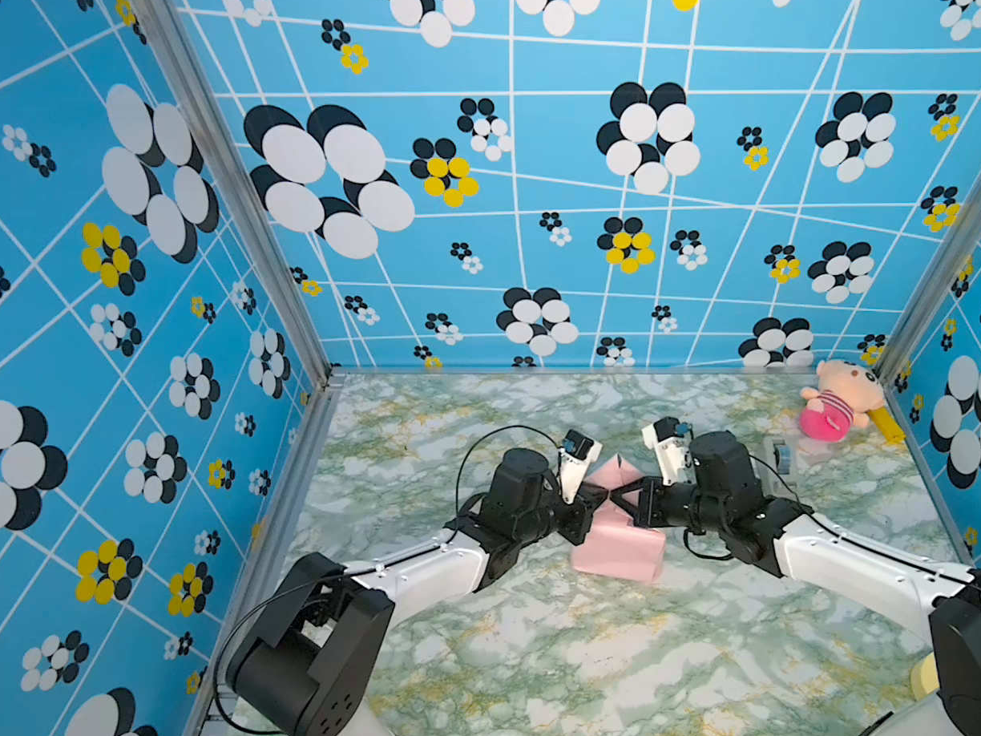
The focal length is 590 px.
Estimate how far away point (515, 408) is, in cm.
117.2
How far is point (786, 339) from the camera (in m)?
1.217
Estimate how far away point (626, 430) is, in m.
1.140
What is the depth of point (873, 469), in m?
1.069
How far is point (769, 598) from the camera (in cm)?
92.1
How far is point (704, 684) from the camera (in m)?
0.839
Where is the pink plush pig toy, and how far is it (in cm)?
(845, 395), 109.5 cm
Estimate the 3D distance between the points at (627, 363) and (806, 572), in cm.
73.6
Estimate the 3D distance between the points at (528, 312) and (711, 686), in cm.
73.3
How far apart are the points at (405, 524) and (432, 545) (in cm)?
42.6
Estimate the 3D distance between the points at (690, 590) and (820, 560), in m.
0.374
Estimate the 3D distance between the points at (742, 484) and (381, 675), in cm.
57.8
